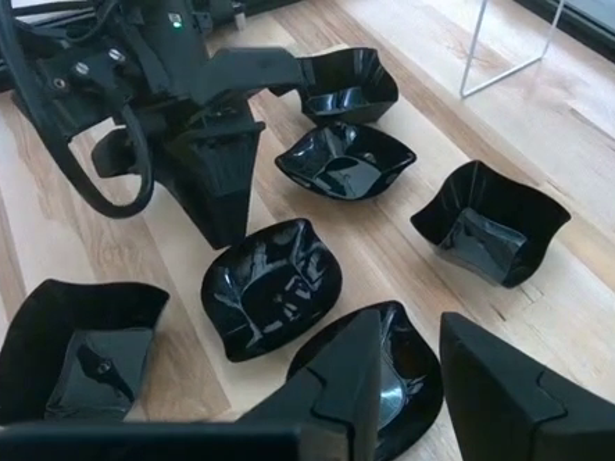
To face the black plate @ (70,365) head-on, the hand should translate 0.180m to the left and 0.093m down.
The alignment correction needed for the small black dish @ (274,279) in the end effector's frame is 0.072m to the left and 0.064m down.
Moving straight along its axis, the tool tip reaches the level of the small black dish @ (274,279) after 0.173m.
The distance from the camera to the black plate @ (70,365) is 0.252m.
